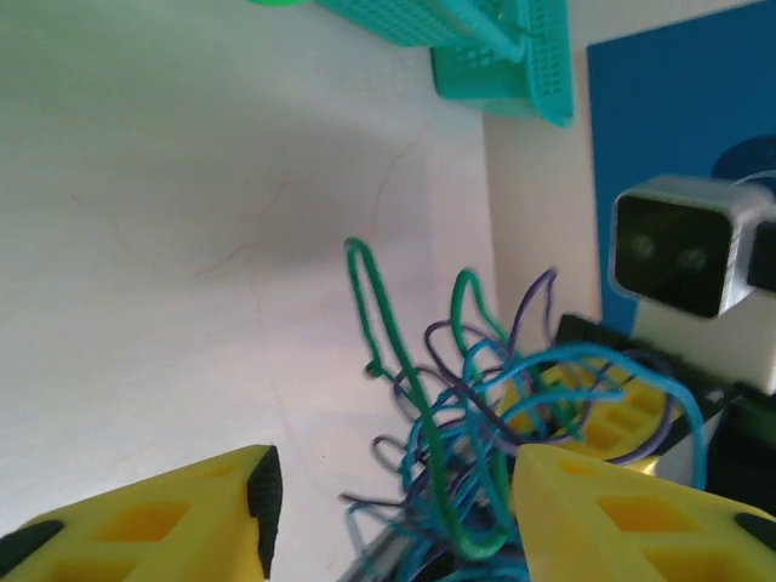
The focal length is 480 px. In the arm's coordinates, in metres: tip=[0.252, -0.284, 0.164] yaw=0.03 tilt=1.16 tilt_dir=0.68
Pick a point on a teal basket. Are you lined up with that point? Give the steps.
Teal basket: at (473, 75)
Where the gripper would land if it went straight down: (22, 423)
Gap right in the picture ≈ 0.328 m
Gap up in the picture ≈ 0.293 m
Picture right, in the arm's axes = (cos(yaw), sin(yaw)) = (cos(0.03), sin(0.03)) = (1.000, 0.030)
Picture up, in the arm's axes = (-sin(yaw), cos(yaw)) = (-0.030, 1.000)
Move = gap right * picture right + gap up * picture up = 0.328 * (1.000, 0.030) + 0.293 * (-0.030, 1.000) = (0.319, 0.303) m
Goal = tip + move = (0.252, -0.284) + (0.319, 0.303) = (0.571, 0.019) m
Distance to move = sqrt(0.319^2 + 0.303^2) = 0.440 m
Lined up (within 0.02 m)? 0.440 >= 0.02, so no
